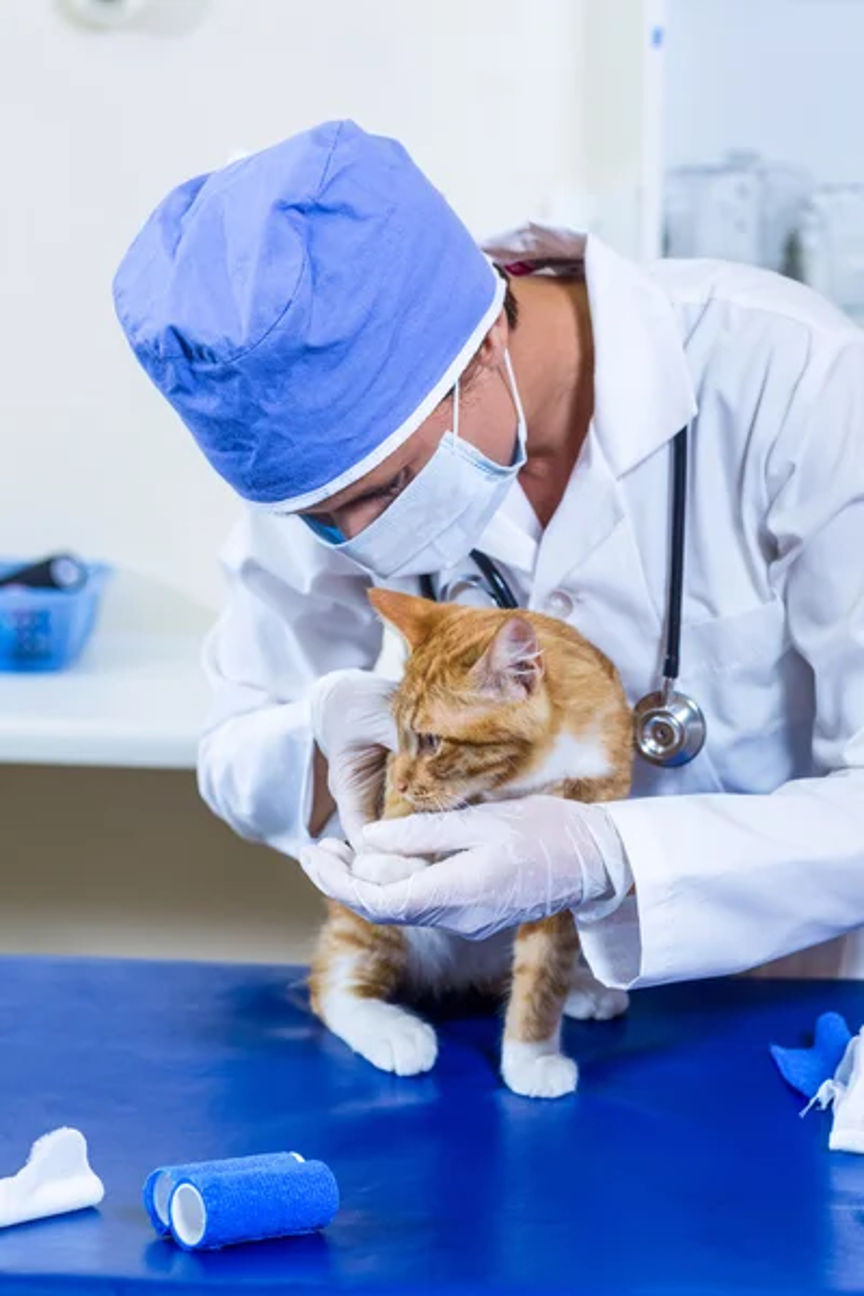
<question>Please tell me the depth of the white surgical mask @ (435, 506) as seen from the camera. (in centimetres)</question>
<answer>Roughly 160.2 cm.</answer>
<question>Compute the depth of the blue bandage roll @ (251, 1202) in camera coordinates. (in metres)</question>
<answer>1.371 m from the camera.</answer>
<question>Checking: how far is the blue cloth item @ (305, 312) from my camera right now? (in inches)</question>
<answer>That's 58.8 in.</answer>
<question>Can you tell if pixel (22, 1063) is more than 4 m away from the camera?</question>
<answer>No</answer>
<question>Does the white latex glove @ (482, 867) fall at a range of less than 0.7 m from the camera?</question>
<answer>No</answer>
